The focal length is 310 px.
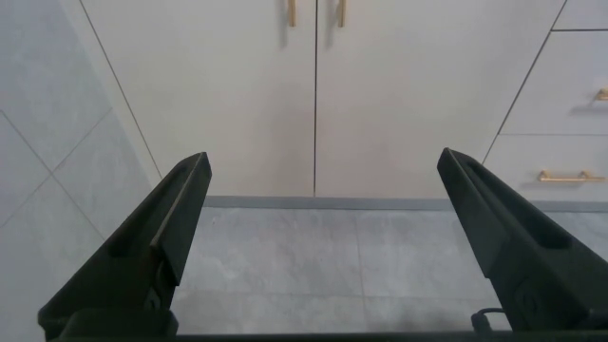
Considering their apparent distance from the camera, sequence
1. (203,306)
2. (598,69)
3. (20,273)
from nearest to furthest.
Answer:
1. (20,273)
2. (598,69)
3. (203,306)

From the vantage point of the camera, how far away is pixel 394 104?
0.633 m

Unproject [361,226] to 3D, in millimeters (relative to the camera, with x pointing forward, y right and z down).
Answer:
(921, 175, 158)

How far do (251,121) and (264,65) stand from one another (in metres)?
0.135

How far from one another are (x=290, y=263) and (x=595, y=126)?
787mm

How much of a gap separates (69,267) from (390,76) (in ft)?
2.240

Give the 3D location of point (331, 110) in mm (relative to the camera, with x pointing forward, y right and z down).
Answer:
(651, 59, -133)

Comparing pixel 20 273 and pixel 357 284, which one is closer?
pixel 20 273

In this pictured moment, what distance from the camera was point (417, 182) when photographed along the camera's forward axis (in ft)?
2.647

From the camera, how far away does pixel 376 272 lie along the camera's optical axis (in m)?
0.814

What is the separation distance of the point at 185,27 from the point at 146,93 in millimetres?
173

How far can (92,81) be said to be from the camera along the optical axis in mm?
582

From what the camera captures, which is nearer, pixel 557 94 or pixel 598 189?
pixel 557 94

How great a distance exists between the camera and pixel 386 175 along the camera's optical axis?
2.590 feet

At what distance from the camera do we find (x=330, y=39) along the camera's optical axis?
0.542 meters

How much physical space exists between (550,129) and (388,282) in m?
0.518

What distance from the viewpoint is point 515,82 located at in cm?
59.1

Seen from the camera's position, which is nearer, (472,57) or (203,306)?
(472,57)

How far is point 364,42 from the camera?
1.784ft

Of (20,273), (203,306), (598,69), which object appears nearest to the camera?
(20,273)

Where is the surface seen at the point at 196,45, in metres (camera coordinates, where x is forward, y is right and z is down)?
(0.554, -0.193, -0.232)

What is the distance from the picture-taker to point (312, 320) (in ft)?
2.392

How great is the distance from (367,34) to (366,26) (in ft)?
0.049
